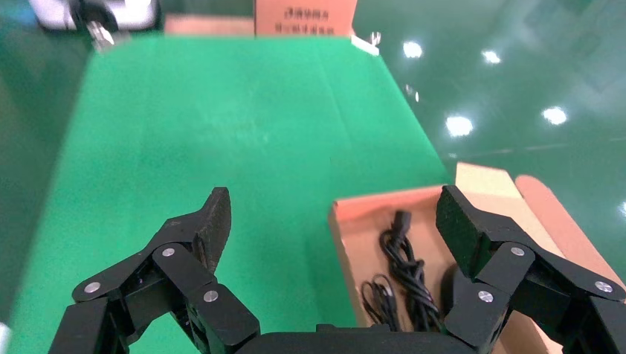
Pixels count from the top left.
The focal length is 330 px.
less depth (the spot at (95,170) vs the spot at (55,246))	the spot at (55,246)
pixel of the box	(347,259)
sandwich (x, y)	not visible
